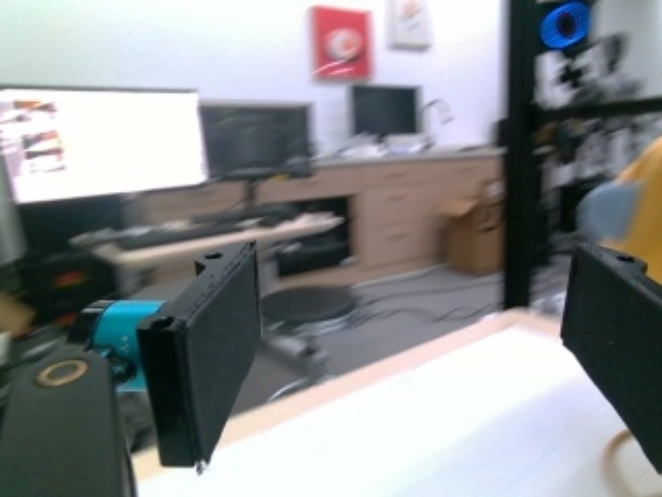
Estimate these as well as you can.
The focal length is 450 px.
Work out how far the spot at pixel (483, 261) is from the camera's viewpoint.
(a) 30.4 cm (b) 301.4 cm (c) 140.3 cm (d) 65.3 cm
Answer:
b
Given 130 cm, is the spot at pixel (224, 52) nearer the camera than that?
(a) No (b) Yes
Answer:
a
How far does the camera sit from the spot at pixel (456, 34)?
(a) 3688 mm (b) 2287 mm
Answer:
a
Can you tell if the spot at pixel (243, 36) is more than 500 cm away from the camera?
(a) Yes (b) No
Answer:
b
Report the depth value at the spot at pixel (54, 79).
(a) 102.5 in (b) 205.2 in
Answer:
a
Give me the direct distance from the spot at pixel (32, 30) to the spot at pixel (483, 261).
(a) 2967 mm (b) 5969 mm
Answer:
a
